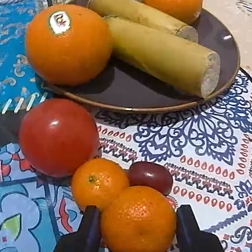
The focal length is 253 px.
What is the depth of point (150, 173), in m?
0.148
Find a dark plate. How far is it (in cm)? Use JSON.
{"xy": [147, 89], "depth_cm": 19.9}
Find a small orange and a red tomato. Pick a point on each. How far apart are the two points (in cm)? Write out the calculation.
Small orange: pixel (138, 223), depth ≈ 10.6 cm
Red tomato: pixel (58, 137), depth ≈ 13.5 cm
Gap across the image ≈ 5.9 cm
Depth gap = 13.5 - 10.6 = 2.9 cm
Total distance = sqrt(gap across the image^2 + depth gap^2) = sqrt(5.9^2 + 2.9^2) = 6.6 cm
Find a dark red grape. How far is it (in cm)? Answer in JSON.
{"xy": [150, 176], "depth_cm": 14.7}
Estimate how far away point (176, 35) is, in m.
0.198
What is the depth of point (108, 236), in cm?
11.0
